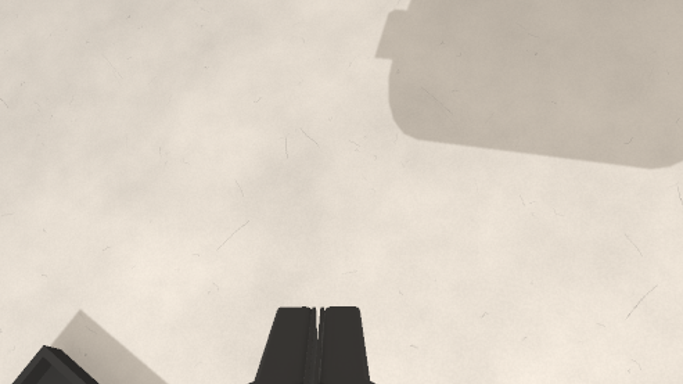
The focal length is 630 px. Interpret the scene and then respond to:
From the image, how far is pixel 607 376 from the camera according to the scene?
8.34 inches

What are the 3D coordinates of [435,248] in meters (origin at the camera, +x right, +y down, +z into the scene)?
(0.036, 0.021, 0.238)

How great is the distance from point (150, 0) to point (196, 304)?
15.6 cm

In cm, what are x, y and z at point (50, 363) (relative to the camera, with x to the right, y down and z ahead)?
(-11.0, 6.5, 24.3)

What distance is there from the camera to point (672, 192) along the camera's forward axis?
23.1 centimetres

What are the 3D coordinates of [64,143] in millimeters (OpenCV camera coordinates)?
(-125, -22, 285)

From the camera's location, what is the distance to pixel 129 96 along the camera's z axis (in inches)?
11.38

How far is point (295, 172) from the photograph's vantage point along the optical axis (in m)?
0.260

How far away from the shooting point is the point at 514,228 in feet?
0.774

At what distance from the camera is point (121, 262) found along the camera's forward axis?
25.8cm

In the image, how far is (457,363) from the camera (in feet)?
0.727

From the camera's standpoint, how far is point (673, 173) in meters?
0.233

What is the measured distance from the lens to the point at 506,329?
0.223m
